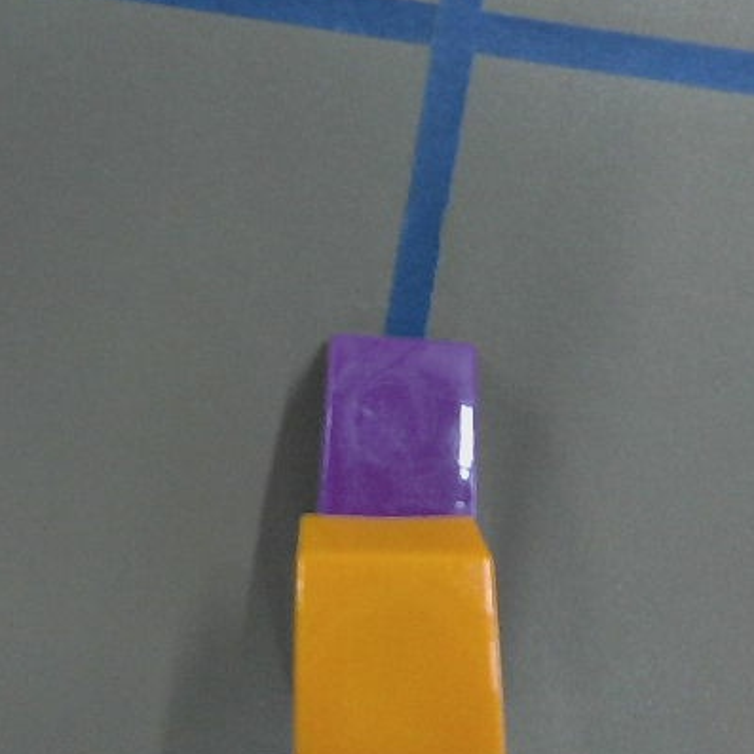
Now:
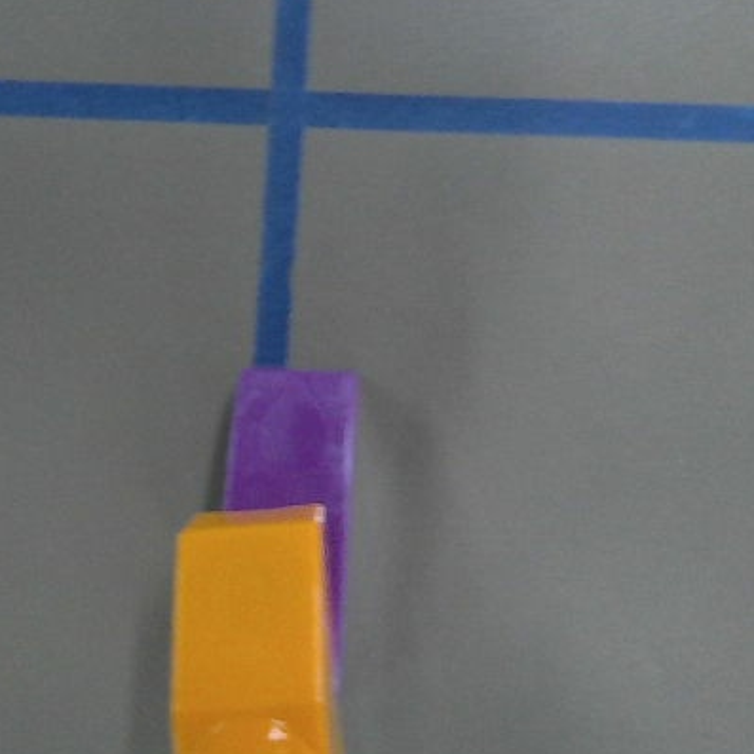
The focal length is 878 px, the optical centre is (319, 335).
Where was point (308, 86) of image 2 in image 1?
[484, 5]
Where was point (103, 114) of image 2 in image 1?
[237, 11]
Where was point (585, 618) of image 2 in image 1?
[743, 665]
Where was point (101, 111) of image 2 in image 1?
[235, 6]
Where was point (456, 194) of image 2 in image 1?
[645, 152]
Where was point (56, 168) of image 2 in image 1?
[173, 67]
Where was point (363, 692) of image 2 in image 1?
hidden
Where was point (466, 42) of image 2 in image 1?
out of view
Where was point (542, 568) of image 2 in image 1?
[698, 602]
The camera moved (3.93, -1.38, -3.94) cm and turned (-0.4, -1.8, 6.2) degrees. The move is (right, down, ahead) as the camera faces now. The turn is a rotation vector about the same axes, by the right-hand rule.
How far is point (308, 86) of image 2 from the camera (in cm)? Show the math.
In image 1: (484, 5)
Lens distortion: small
With the camera's turn undone = (484, 5) rotated by (0.4, 1.8, -6.2) degrees = (476, -21)
Shift in x = 476 − 308 = 168 px
Pixels from centre = 476 − 319 = 157 px
Depth = (focal length × move right − pixels from centre × move ahead) / shift = (878 × 3.93 − 157 × (-3.94)) / 168 = (3450.54 − (-618.58)) / 168 = 4069.12 / 168 = 24.2 cm
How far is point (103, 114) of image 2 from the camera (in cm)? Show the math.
In image 1: (237, 11)
Lens distortion: small
With the camera's turn undone = (237, 11) rotated by (0.4, 1.8, -6.2) degrees = (230, 14)
Shift in x = 230 − 103 = 127 px
Pixels from centre = 230 − 319 = -89 px
Depth = (focal length × move right − pixels from centre × move ahead) / shift = (878 × 3.93 − (-89) × (-3.94)) / 127 = (3450.54 − 350.66) / 127 = 3099.88 / 127 = 24.4 cm
